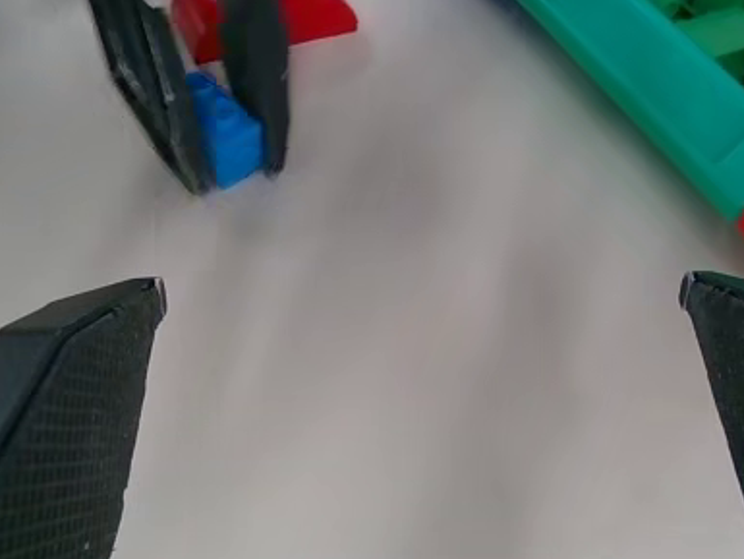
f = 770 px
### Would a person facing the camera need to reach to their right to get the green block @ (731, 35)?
no

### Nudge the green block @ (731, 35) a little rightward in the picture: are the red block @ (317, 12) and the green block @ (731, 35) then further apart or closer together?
further apart

